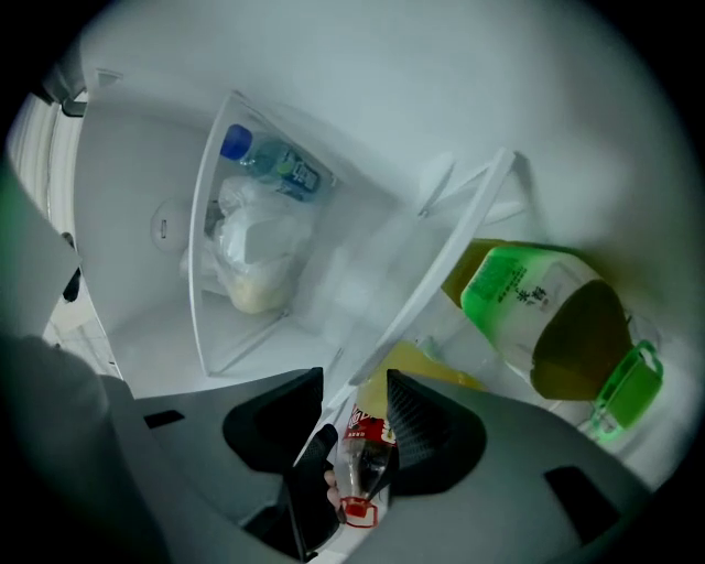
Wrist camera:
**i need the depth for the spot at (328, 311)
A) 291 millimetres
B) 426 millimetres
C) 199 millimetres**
B

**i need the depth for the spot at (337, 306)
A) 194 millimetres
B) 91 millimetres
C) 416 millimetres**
C

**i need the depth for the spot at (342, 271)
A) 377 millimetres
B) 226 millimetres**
A

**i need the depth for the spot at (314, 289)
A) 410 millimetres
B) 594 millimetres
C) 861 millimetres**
A

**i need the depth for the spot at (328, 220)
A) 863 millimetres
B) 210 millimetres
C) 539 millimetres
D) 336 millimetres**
D

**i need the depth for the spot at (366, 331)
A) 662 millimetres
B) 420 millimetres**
B

